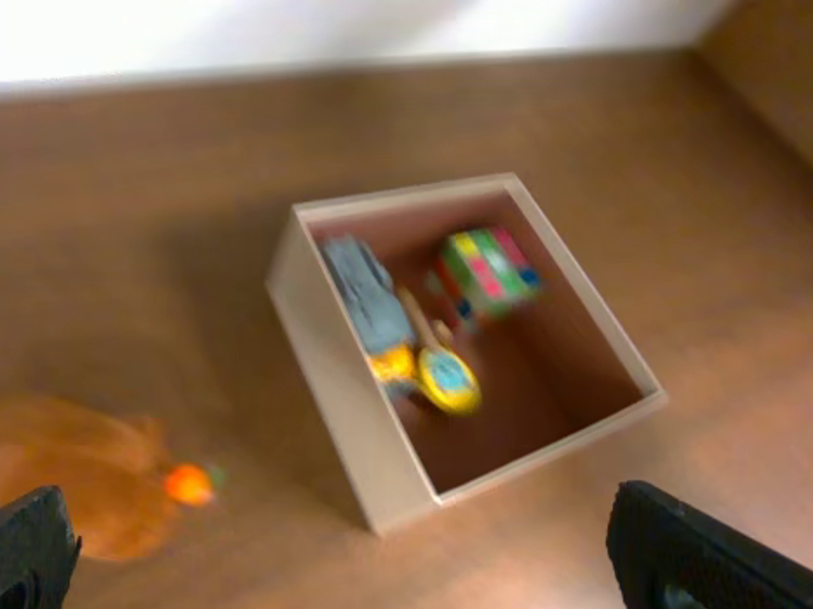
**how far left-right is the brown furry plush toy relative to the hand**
Left by 142 millimetres.

